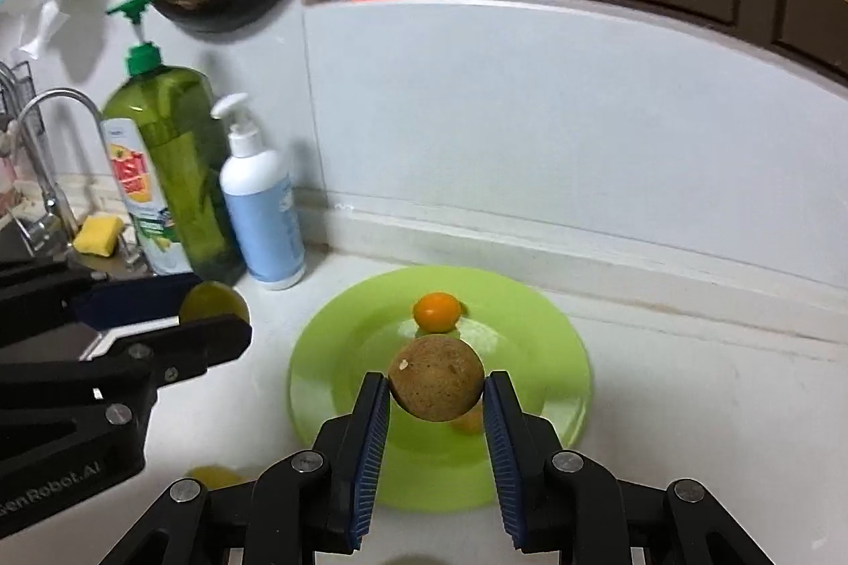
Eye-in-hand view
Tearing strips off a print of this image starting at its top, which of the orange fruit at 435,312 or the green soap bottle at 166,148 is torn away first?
the green soap bottle
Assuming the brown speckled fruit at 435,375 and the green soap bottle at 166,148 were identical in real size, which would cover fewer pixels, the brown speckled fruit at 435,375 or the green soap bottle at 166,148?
the green soap bottle
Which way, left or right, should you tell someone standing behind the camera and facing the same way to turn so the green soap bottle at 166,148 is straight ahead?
left
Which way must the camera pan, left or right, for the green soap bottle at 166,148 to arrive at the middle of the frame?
left
